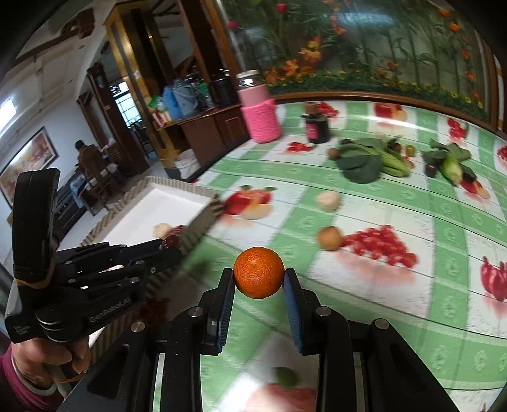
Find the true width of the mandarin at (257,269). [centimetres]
about 3 cm
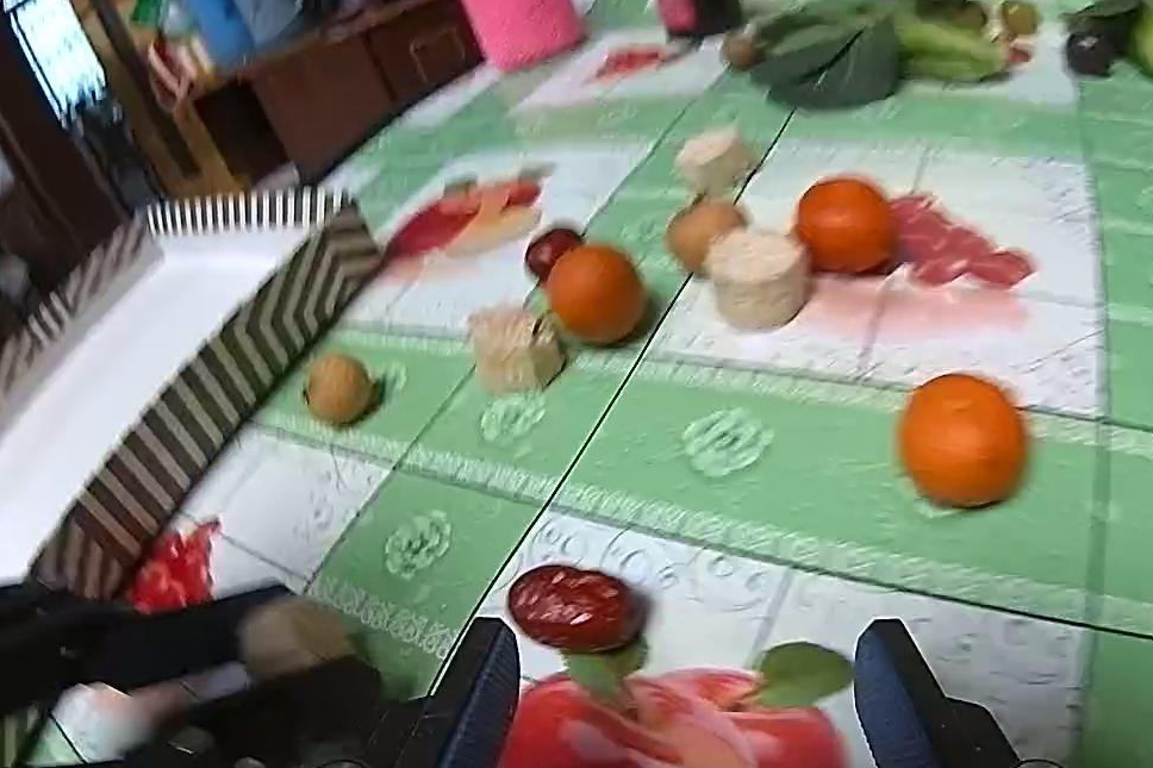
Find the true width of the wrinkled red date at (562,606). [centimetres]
about 2 cm
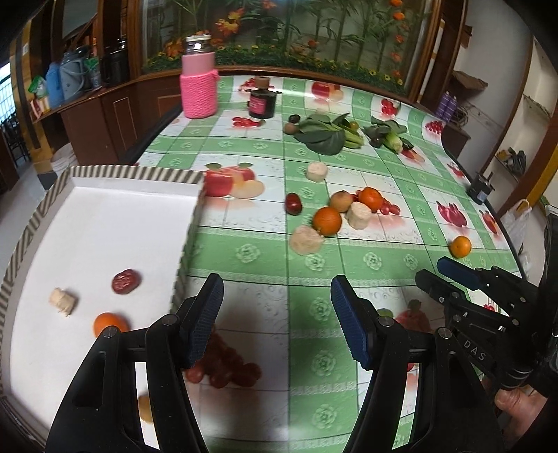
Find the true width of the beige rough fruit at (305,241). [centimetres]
about 3 cm
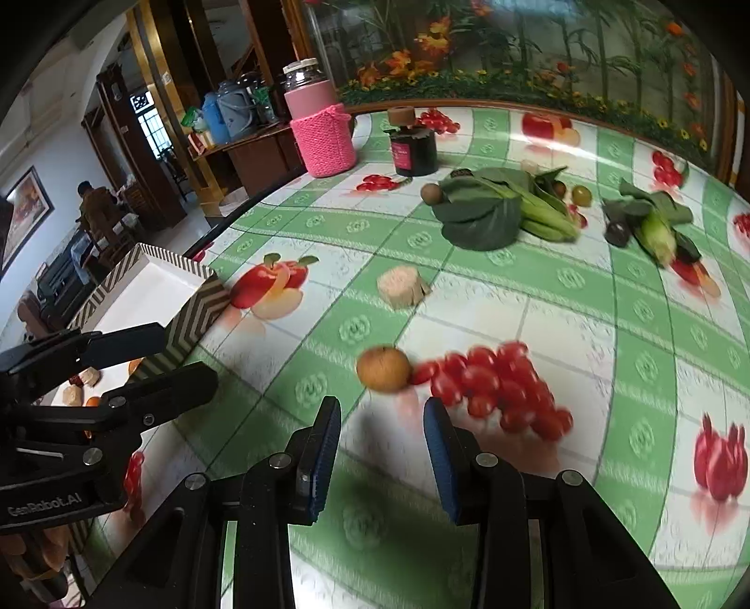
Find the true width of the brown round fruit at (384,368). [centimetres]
about 3 cm
